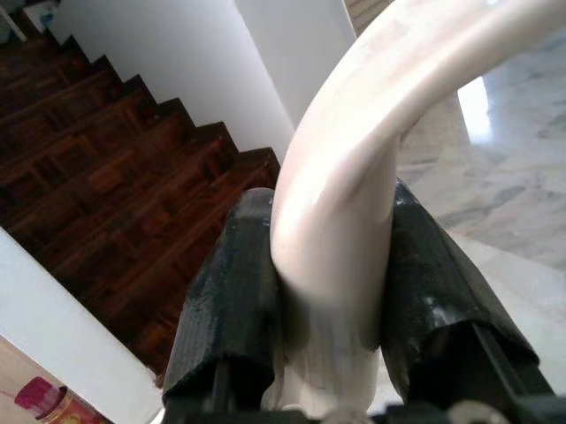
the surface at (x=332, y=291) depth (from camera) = 0.060 meters
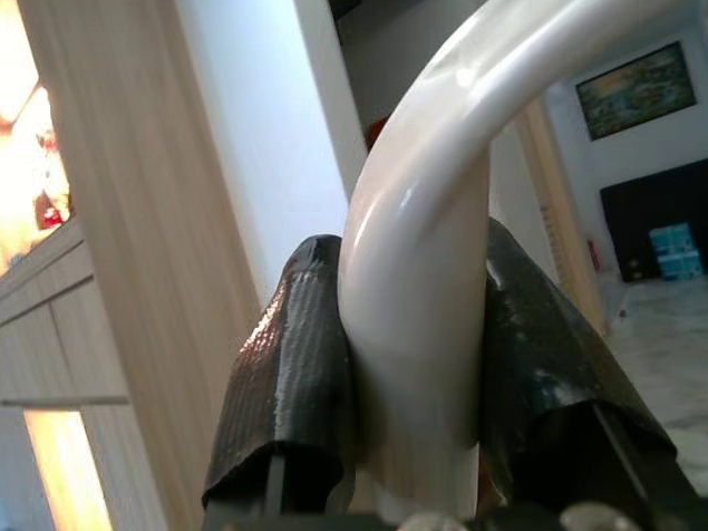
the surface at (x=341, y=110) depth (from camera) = 1.104 meters
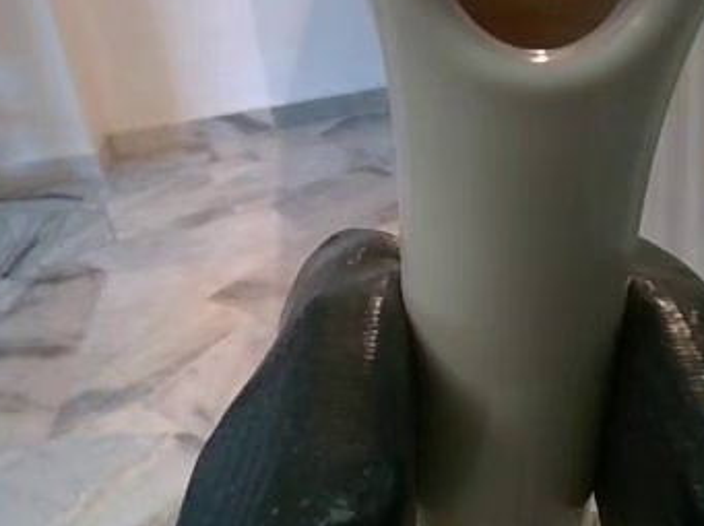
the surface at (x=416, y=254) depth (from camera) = 0.074 meters
